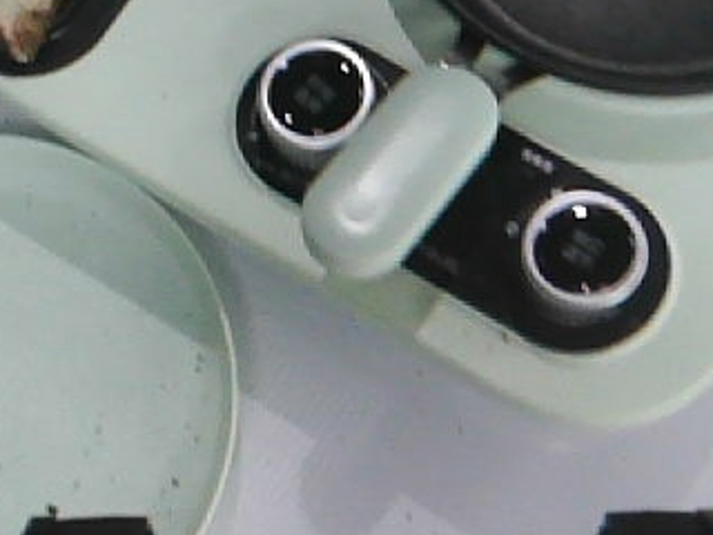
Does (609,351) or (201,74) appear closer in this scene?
(609,351)

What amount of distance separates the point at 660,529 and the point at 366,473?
0.814 feet

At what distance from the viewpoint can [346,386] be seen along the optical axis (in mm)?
361

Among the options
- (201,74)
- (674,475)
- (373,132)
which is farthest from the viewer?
(674,475)

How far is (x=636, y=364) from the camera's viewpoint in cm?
30.0

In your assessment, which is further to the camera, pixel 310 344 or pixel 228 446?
pixel 310 344

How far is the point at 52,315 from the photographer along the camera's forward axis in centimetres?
36.9

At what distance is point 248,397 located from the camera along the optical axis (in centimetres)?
36.2

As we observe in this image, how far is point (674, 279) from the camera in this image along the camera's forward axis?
0.303m

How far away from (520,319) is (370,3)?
0.104 meters

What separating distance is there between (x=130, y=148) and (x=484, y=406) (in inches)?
5.49

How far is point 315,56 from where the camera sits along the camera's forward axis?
30.3 cm

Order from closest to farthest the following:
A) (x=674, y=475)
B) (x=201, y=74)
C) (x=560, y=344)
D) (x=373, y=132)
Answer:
(x=373, y=132) → (x=560, y=344) → (x=201, y=74) → (x=674, y=475)

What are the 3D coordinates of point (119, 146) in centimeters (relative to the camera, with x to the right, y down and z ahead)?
(-7.0, -3.6, 32.4)

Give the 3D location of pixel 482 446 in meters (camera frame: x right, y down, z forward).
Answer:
(0.041, 0.058, 0.355)

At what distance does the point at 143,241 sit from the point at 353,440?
0.317 feet

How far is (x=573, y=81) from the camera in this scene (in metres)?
0.309

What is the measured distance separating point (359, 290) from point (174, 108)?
7.8 cm

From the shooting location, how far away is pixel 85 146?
1.083 feet

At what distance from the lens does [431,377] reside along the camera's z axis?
1.182 ft

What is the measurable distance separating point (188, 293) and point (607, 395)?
14.2cm

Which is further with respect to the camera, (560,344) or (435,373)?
(435,373)

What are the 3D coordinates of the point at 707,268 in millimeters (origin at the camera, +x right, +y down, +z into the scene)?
(97, 0, 304)
